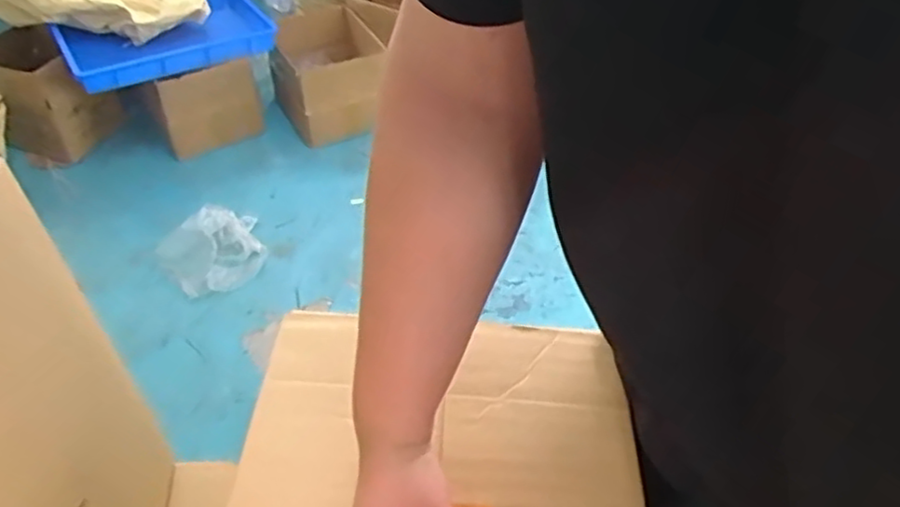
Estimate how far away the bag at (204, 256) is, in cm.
178.5
